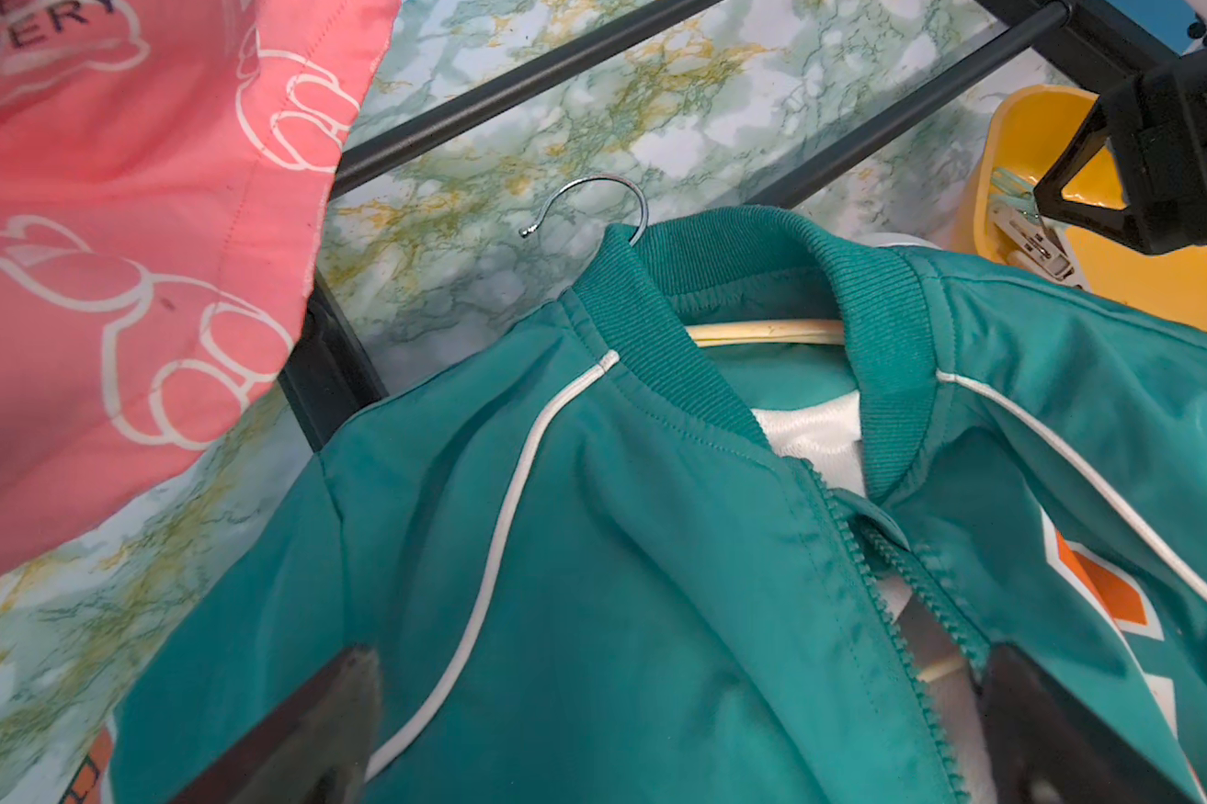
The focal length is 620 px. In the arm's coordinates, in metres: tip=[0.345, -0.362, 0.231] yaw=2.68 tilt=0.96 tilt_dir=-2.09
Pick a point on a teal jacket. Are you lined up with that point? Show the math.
Teal jacket: at (677, 741)
Where the gripper would land if lowered straight down: (645, 678)
Gap right in the image ≈ 0.008 m
Gap up in the image ≈ -0.013 m
Image right, in the arm's axes = (cos(yaw), sin(yaw)) = (cos(2.68), sin(2.68)) = (-0.895, 0.445)
Image up, in the arm's axes = (-sin(yaw), cos(yaw)) = (-0.445, -0.895)
Move = gap right × image right + gap up × image up = 0.008 × (-0.895, 0.445) + (-0.013) × (-0.445, -0.895) = (-0.001, 0.015) m
New position = tip + move = (0.345, -0.362) + (-0.001, 0.015) = (0.344, -0.347) m
Length of the move = √((-0.001)² + 0.015²) = 0.015 m
Lined up (within 0.02 m)? 0.015 < 0.02, so yes
